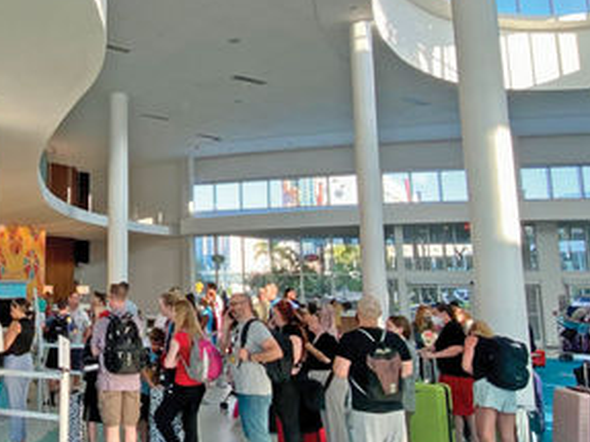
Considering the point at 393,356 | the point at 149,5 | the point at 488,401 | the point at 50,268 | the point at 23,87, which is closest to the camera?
the point at 393,356

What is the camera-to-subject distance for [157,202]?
70.7 feet

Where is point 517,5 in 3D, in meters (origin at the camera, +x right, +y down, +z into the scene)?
(6.29, -6.19, 16.75)

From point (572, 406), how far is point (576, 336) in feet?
37.1

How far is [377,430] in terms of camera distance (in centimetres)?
344

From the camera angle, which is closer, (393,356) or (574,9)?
(393,356)

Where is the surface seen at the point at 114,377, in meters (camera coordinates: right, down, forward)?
(-1.55, 1.33, 4.07)

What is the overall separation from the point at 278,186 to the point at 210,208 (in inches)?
117

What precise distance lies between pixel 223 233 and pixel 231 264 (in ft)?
4.75

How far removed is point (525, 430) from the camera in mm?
4445

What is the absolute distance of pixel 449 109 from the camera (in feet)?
56.0

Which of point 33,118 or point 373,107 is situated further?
point 373,107

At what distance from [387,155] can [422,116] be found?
10.5 ft

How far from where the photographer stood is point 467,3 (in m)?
6.17

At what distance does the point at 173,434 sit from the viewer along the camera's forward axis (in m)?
4.38

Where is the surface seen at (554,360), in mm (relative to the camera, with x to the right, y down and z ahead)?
(7580, 4262, 16170)

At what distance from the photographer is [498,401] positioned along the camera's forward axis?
13.8 ft

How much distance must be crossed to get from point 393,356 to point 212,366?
157 centimetres

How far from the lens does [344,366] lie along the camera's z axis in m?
3.50

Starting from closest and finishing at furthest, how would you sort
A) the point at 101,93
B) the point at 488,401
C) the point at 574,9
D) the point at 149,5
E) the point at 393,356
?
1. the point at 393,356
2. the point at 488,401
3. the point at 149,5
4. the point at 101,93
5. the point at 574,9

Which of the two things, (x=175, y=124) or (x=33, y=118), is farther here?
(x=175, y=124)

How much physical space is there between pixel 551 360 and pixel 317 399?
13473 millimetres

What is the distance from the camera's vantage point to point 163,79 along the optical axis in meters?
13.7
